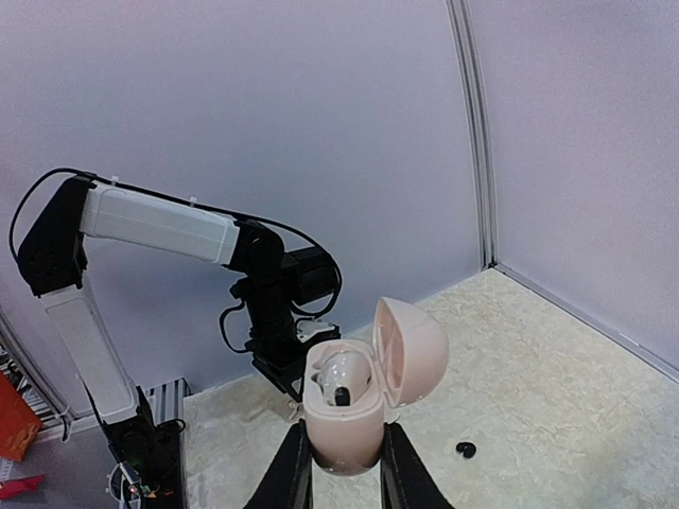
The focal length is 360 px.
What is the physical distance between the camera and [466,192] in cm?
74.2

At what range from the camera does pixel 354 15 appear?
0.534 m

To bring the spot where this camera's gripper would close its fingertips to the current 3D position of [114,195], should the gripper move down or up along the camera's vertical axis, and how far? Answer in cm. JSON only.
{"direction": "up", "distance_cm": 11.1}

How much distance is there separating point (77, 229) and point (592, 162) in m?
0.693

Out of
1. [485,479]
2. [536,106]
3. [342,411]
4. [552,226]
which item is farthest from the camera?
[552,226]

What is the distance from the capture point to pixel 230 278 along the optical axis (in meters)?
0.628

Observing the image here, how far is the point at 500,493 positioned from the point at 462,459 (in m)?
0.071

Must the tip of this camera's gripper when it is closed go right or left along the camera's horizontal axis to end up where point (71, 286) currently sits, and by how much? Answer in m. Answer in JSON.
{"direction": "left", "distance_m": 0.285}

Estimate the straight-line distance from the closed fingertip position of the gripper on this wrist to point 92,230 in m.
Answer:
0.343

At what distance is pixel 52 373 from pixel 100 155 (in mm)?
455

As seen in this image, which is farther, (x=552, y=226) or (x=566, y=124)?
(x=552, y=226)

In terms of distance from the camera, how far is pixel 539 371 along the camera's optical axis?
18.95 inches

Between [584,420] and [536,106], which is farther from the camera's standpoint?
[536,106]

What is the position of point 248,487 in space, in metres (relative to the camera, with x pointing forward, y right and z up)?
(0.420, -0.128, -0.325)

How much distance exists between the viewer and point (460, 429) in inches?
17.23

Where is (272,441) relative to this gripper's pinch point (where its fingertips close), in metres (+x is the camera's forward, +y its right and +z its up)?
(0.395, -0.105, -0.231)

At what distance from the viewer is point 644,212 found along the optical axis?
0.398 meters

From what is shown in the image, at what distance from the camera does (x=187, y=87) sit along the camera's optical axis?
1.598 ft

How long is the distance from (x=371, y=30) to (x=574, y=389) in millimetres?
671

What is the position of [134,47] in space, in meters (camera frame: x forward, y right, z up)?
(0.432, -0.318, 0.317)

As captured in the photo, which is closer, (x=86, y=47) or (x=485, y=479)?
(x=485, y=479)

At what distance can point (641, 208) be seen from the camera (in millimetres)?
403

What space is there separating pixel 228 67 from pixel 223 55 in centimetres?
2.2

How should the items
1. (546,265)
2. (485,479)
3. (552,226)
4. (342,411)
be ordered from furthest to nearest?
(546,265)
(552,226)
(485,479)
(342,411)

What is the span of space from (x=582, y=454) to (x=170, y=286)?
68.7 cm

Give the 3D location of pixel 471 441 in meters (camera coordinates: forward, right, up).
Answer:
(0.415, 0.173, -0.250)

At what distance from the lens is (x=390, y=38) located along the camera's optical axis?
0.570 meters
